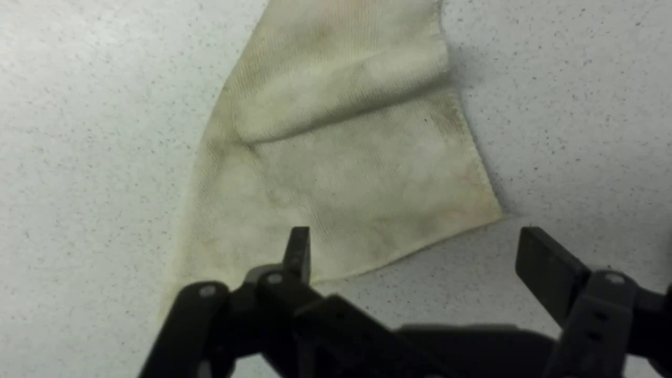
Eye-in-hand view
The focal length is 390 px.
Input: In this picture, how far from the camera is the surface at x=163, y=184?
(1) 15.3 cm (2) 28.3 cm
Output: (2) 28.3 cm
Input: Given the surface at x=229, y=299 and the surface at x=357, y=166, return the one closer to the camera.
(1) the surface at x=357, y=166 (2) the surface at x=229, y=299
Output: (2) the surface at x=229, y=299
Input: Where along the depth axis is the surface at x=471, y=364, counting from the camera?
(1) 8.5 cm (2) 5.3 cm
Output: (1) 8.5 cm
Input: What's the distance between the surface at x=163, y=184 and the surface at x=229, y=299?
(1) 10.4 cm (2) 20.2 cm
Output: (2) 20.2 cm
